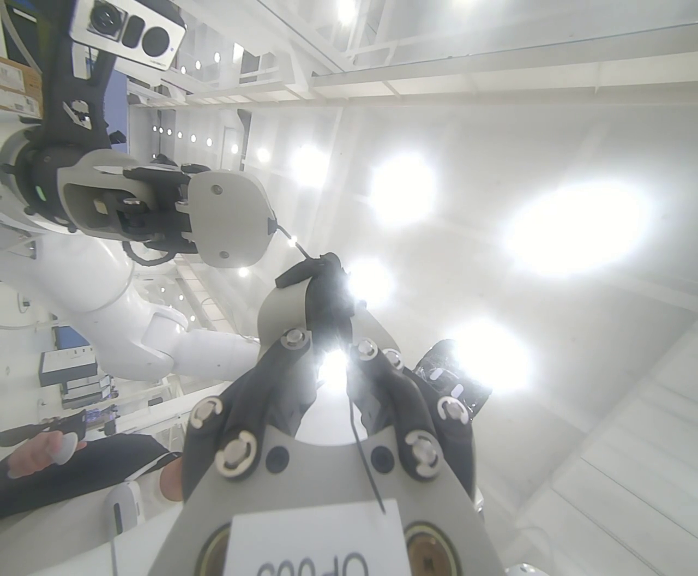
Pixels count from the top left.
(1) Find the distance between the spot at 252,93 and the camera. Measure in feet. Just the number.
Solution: 16.7
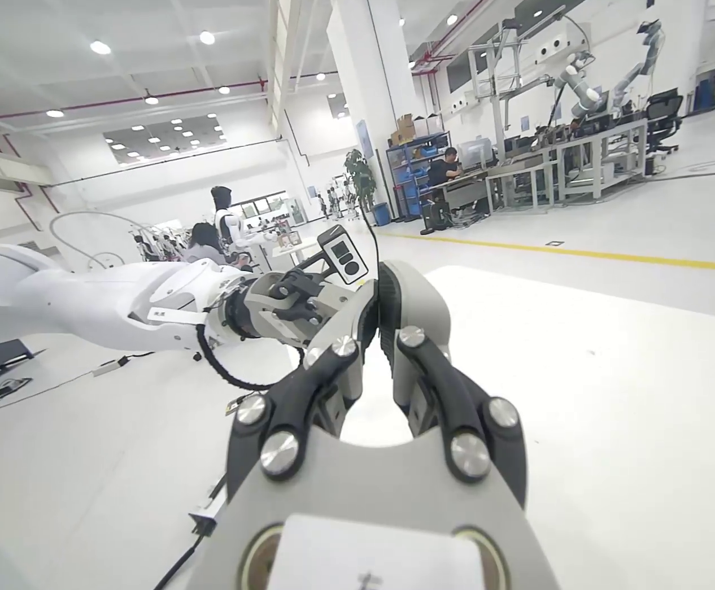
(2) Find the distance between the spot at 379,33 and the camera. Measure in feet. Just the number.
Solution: 10.8
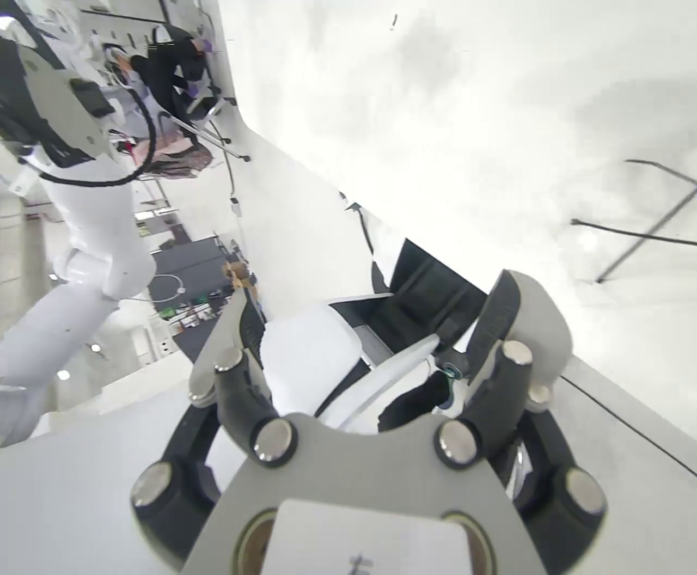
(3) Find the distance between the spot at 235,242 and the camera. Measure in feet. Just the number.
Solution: 14.3
